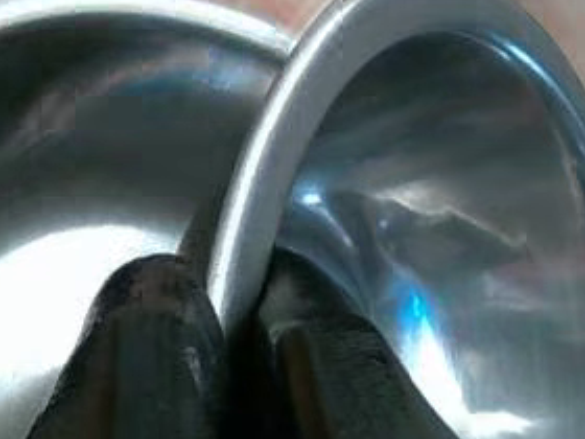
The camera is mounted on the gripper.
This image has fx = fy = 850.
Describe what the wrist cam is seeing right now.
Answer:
Two dark gripper fingers come up from the bottom of the frame, one on each side of a shiny metal rim. The rim belongs to a rounded, silvery metal piece on the right, and another shiny curved metal surface fills the left side. Bright white and bluish reflections show on the metal.
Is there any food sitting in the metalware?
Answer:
No, none visible.
The point at (469, 366) vs the point at (51, 63), which is nearer the lens?
Answer:
The point at (51, 63).
How much is the distance from the point at (151, 322) to the point at (51, 63), in centimetres? Roughly is fine.
Answer:
9 cm.
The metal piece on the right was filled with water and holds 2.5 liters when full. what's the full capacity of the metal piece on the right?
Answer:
2.5 liters
Judge whether the point at (456, 295) lies more than 9 cm away from the camera. Write 1 for yes and 0 for no.
Answer:
1
The point at (78, 364) is it farther from camera than the point at (533, 373)? Write 1 for yes and 0 for no.
Answer:
0
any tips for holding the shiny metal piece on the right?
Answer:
Keep a firm pinch on its rolled rim and move slowly, since smooth metal can slip or swing.
